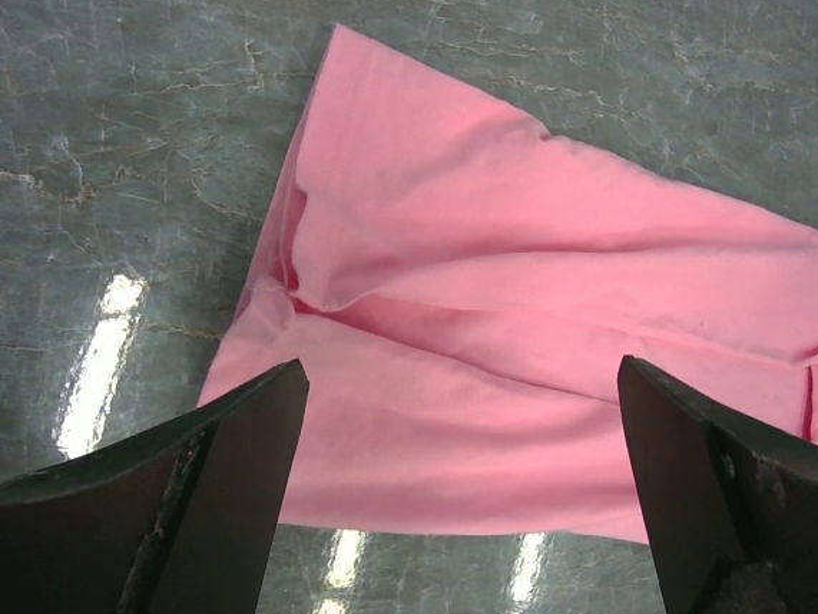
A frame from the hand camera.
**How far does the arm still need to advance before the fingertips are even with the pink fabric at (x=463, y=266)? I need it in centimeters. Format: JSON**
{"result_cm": 10.6}

